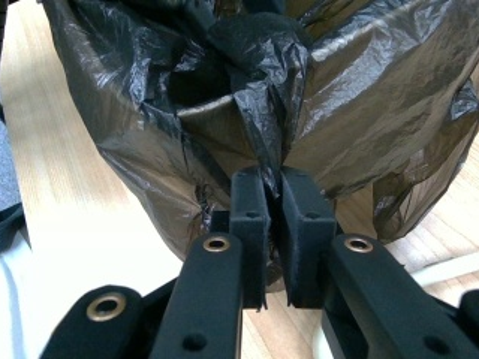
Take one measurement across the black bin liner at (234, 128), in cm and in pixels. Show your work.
Physical size ≈ 16.0 cm
Endpoints: (89, 128), (476, 128)
Size in the image = 476 − 89 = 387 px
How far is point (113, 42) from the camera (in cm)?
9.9
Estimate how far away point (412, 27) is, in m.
0.085
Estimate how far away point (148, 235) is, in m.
0.232
